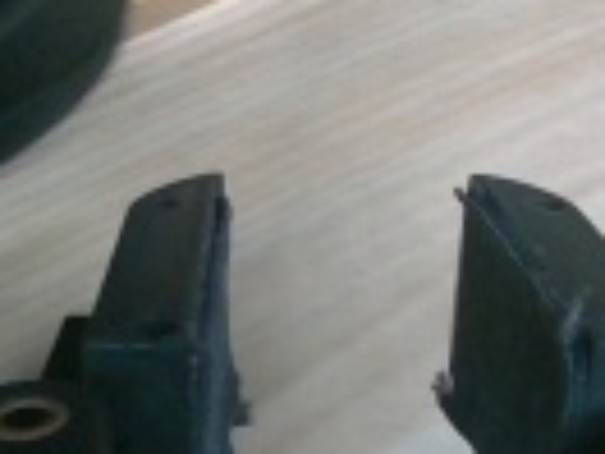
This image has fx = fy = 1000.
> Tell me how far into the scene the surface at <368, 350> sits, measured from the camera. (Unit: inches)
6.3 inches.
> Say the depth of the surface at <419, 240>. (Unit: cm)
16.8 centimetres.
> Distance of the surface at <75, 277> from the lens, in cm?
15.7 centimetres.
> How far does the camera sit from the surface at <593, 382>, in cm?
7.7 centimetres.
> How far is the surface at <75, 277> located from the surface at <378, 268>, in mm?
49 millimetres.
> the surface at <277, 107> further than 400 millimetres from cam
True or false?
False.
